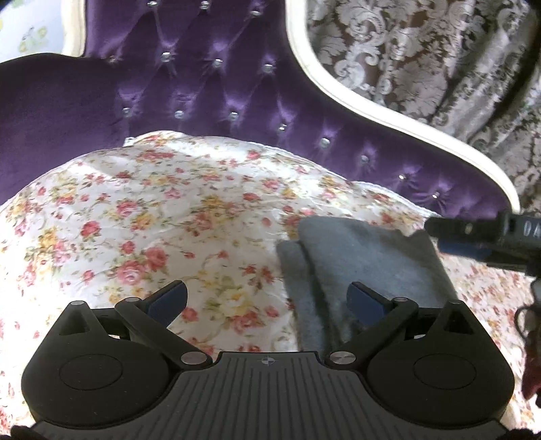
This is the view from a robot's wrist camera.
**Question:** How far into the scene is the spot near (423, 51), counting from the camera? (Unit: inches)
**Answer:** Relative to the camera, the spot near (423, 51) sits at a depth of 13.9 in.

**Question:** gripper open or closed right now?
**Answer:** open

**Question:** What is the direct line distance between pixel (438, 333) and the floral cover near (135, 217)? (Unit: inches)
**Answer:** The straight-line distance between pixel (438, 333) and the floral cover near (135, 217) is 10.5 in.

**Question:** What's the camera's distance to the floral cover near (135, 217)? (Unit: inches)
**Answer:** The floral cover near (135, 217) sits 9.4 in from the camera.

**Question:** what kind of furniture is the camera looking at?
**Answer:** an upholstered sofa

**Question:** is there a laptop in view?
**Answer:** no

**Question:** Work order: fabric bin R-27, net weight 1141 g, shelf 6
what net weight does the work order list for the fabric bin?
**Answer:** The work order lists a net weight of 1141 g.

